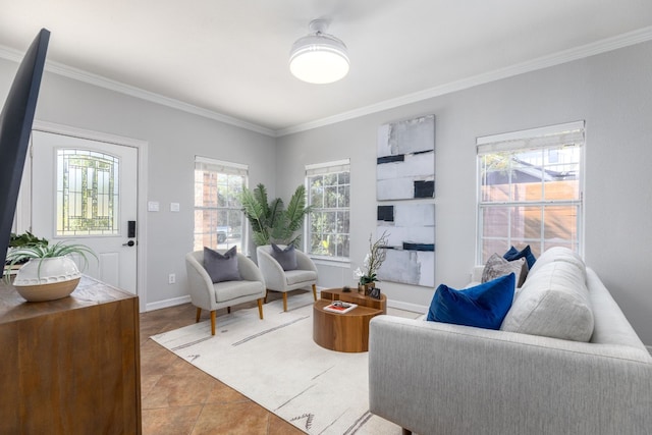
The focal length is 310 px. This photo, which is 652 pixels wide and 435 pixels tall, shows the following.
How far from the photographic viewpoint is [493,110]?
3320 mm

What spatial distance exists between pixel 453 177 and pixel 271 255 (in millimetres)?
2469

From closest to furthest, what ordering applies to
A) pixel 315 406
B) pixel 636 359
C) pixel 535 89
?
pixel 636 359, pixel 315 406, pixel 535 89

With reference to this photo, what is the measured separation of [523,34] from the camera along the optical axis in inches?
102

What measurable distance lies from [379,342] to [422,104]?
10.5 ft

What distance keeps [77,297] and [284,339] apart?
2.06 metres

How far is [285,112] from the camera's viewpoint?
447 centimetres

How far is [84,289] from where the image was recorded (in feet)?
3.96

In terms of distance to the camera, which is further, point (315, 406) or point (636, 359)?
point (315, 406)

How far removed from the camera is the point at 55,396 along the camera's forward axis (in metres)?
0.91

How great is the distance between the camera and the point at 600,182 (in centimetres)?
277

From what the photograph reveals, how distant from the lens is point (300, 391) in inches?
81.0

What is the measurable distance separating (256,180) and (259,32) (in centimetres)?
278

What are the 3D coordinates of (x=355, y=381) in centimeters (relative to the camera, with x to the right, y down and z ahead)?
(20, 115, 217)

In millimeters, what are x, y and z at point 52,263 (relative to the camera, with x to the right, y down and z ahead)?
(-941, 158, 1063)

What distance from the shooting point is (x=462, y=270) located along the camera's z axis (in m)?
3.48

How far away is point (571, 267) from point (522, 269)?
698mm

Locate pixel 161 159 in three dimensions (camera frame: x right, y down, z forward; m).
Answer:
(-2.08, -0.74, 3.91)

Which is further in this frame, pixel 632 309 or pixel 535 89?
pixel 535 89

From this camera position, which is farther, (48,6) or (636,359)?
(48,6)

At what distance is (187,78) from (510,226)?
3861 millimetres

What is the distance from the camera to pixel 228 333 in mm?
3027

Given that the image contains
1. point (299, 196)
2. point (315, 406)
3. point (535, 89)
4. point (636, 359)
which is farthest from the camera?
point (299, 196)
